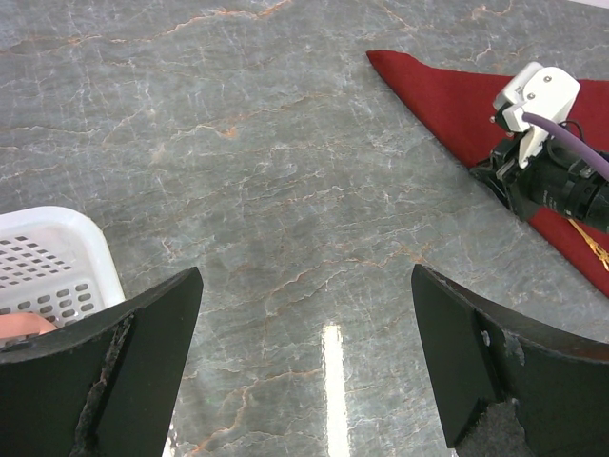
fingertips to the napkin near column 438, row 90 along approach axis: 14.1 inches
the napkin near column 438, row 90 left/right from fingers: 6.6 inches to the right
